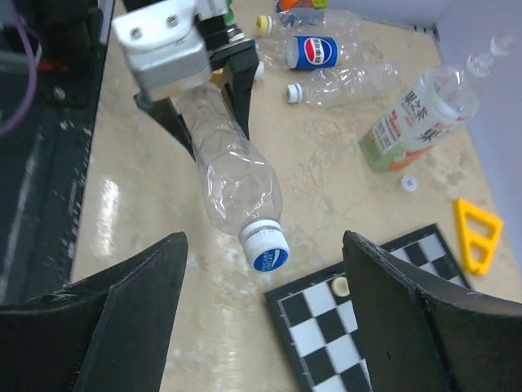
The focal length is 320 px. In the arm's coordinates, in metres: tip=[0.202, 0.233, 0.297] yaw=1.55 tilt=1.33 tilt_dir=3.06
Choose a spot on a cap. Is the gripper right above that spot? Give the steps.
Cap: pixel (266, 249)
Going straight down, the gripper lands at: (207, 310)
Error right in the image ≈ 0.016 m
Error up in the image ≈ 0.013 m
Image right, in the arm's axes = (cos(yaw), sin(yaw)) = (cos(1.55), sin(1.55)) = (0.021, 1.000)
Image up, in the arm's axes = (-sin(yaw), cos(yaw)) = (-1.000, 0.021)
Move = error right × image right + error up × image up = 0.016 × (0.021, 1.000) + 0.013 × (-1.000, 0.021) = (-0.013, 0.016) m
Target = tip + move = (0.202, 0.233) + (-0.013, 0.016) = (0.189, 0.249) m
Length of the move = √((-0.013)² + 0.016²) = 0.021 m
Lined up (within 0.02 m)? 0.021 ≥ 0.02, so no
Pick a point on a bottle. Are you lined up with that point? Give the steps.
Bottle: pixel (236, 175)
Going straight down, the gripper lands at: (207, 310)
Error right in the image ≈ -0.004 m
Error up in the image ≈ 0.074 m
Image right, in the arm's axes = (cos(yaw), sin(yaw)) = (cos(1.55), sin(1.55)) = (0.021, 1.000)
Image up, in the arm's axes = (-sin(yaw), cos(yaw)) = (-1.000, 0.021)
Move = error right × image right + error up × image up = -0.004 × (0.021, 1.000) + 0.074 × (-1.000, 0.021) = (-0.074, -0.002) m
Target = tip + move = (0.202, 0.233) + (-0.074, -0.002) = (0.128, 0.231) m
Length of the move = √((-0.074)² + (-0.002)²) = 0.074 m
Lined up (within 0.02 m)? 0.074 ≥ 0.02, so no
